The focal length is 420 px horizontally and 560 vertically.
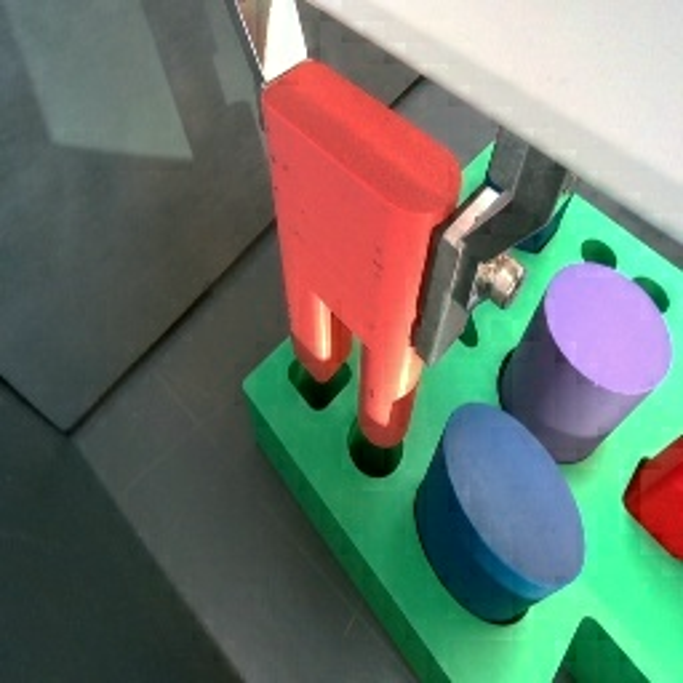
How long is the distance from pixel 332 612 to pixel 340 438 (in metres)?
0.069

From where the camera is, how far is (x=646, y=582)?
6.80 inches

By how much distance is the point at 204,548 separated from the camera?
223mm

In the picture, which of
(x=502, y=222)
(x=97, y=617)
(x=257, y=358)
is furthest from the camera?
(x=257, y=358)

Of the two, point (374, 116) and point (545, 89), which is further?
point (374, 116)

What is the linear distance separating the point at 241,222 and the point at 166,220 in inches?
2.10

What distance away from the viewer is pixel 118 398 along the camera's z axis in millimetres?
261

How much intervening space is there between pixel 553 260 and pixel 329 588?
19.2cm

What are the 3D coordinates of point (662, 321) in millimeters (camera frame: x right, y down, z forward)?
(134, -7, 169)

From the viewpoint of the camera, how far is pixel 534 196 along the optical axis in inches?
3.65

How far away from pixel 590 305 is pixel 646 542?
3.25 inches

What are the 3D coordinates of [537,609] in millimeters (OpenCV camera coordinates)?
(82, 80, 167)

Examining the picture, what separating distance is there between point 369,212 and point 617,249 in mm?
218

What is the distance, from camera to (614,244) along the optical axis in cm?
25.7

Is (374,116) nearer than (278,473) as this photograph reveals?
Yes

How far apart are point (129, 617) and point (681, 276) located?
0.322 m

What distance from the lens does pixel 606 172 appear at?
0.065m

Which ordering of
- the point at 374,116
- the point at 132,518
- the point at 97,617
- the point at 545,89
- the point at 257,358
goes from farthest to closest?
the point at 257,358
the point at 132,518
the point at 97,617
the point at 374,116
the point at 545,89

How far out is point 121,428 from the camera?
253 millimetres

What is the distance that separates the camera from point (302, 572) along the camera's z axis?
0.218m

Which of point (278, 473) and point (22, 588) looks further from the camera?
point (278, 473)

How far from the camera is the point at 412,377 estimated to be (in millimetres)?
156

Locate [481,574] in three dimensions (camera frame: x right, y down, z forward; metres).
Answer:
(0.050, 0.059, 0.141)
